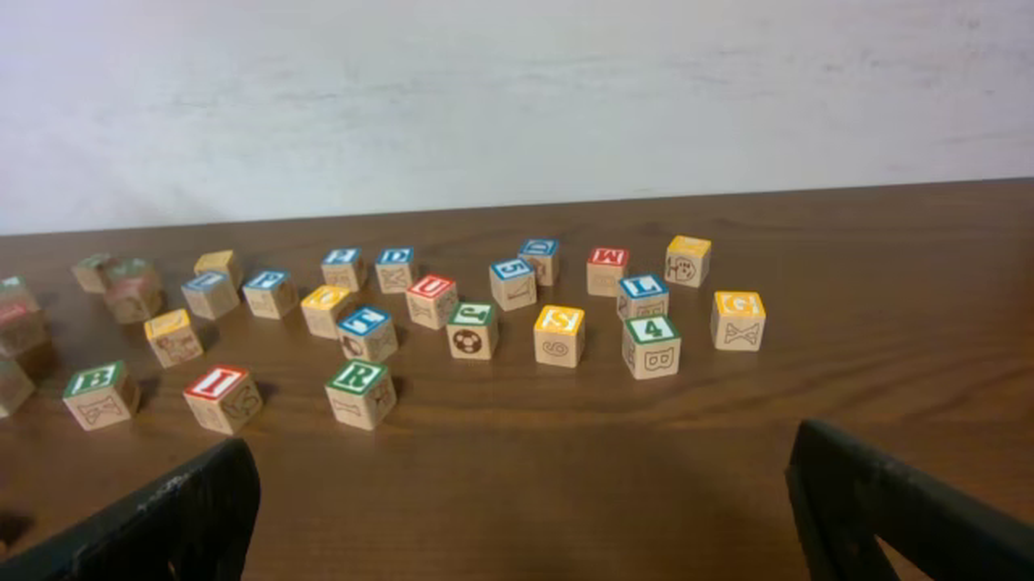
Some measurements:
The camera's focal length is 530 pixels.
The physical width of the block at (223, 397) comes out to 44 mm.
The cube at (361, 389) is roughly 39 mm across.
